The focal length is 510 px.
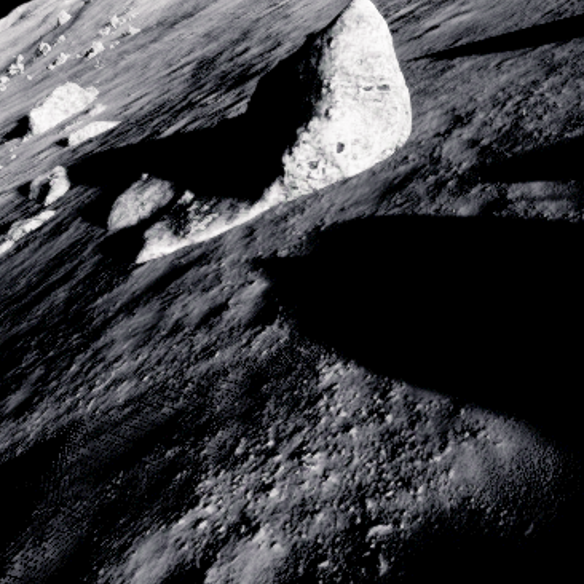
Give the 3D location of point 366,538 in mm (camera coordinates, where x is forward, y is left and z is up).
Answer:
(4169, -499, -1767)

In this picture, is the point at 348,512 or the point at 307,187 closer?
the point at 348,512

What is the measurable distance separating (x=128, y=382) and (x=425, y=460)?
4213 mm

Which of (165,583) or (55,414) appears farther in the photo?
(55,414)

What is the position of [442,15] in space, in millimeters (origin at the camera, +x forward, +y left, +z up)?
(18489, -5456, 10115)

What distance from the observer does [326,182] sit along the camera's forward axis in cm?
981

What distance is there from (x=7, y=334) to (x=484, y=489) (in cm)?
964

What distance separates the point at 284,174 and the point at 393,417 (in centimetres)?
589

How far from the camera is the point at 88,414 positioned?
6.90 metres

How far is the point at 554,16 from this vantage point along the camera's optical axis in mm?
13098

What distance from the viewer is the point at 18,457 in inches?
263

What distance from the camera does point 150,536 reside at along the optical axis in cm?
460

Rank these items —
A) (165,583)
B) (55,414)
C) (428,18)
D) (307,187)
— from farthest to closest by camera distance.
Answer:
1. (428,18)
2. (307,187)
3. (55,414)
4. (165,583)

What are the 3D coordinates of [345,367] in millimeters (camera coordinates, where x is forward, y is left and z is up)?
(5768, -529, -771)

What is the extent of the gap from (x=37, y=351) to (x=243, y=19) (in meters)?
40.3

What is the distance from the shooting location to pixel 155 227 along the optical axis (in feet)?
36.5

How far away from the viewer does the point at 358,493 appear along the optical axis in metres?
4.49

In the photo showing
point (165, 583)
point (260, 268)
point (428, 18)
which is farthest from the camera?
point (428, 18)

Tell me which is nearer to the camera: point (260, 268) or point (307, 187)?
point (260, 268)

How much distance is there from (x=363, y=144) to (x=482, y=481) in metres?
6.73

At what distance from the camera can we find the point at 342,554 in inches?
162

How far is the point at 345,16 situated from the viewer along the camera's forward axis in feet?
31.7

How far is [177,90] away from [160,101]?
144 centimetres
